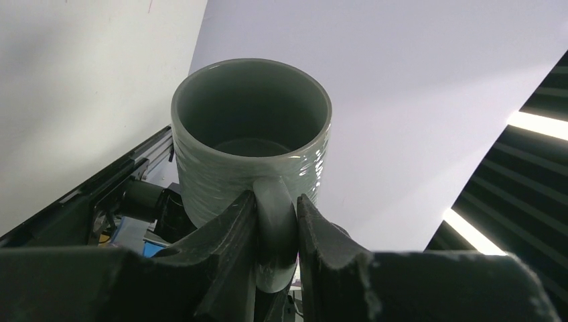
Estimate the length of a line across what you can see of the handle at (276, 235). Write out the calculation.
Real span ≈ 5.5 cm
Edges: (274, 177), (278, 291)
Span in pixels = √((278 − 274)² + (291 − 177)²) = 114 px
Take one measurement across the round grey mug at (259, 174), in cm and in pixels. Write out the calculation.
Real span ≈ 8.0 cm
Edges: (176, 159), (319, 185)
Span in pixels = √((319 − 176)² + (185 − 159)²) = 145 px
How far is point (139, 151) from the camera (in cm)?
51.5
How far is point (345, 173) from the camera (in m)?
0.888
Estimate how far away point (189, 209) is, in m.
0.175
